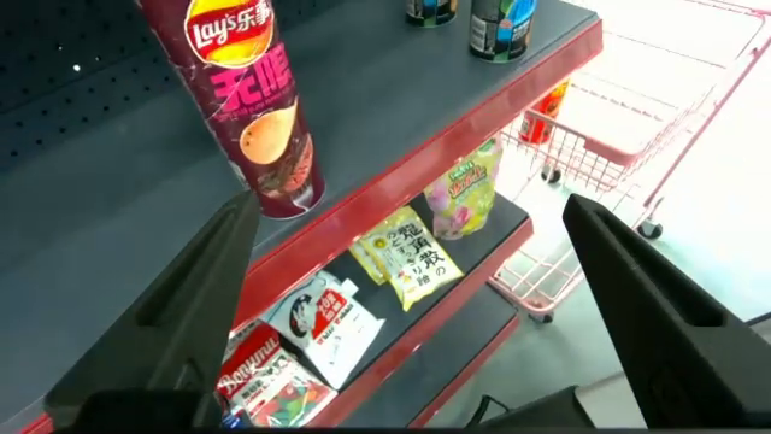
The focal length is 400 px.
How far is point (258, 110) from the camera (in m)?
0.25
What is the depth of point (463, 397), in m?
1.10
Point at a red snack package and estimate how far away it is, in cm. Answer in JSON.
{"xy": [218, 34], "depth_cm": 21.7}
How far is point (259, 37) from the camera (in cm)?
23.1
